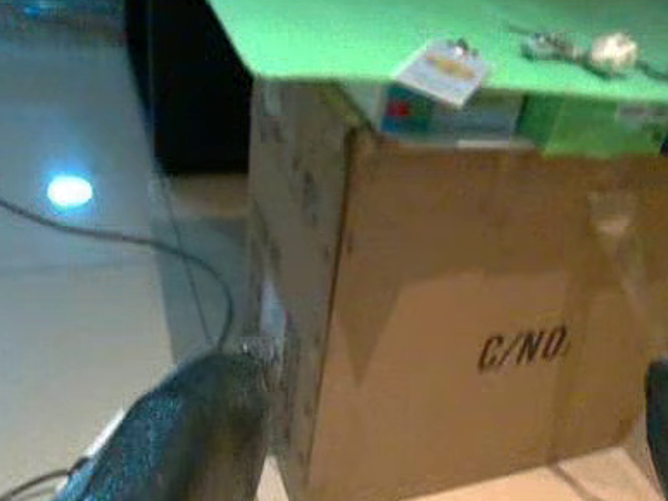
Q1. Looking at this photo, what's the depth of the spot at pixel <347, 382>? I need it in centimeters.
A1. It's roughly 70.6 centimeters from the lens.

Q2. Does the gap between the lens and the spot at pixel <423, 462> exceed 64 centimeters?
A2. Yes

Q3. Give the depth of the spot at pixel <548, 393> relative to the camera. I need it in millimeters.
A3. Roughly 830 millimeters.

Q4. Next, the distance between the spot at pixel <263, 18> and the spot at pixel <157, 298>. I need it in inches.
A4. I'd say 26.3 inches.

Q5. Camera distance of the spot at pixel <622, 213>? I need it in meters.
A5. I'd say 0.643 meters.

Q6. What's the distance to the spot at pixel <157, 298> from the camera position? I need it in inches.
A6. It's roughly 43.9 inches from the lens.

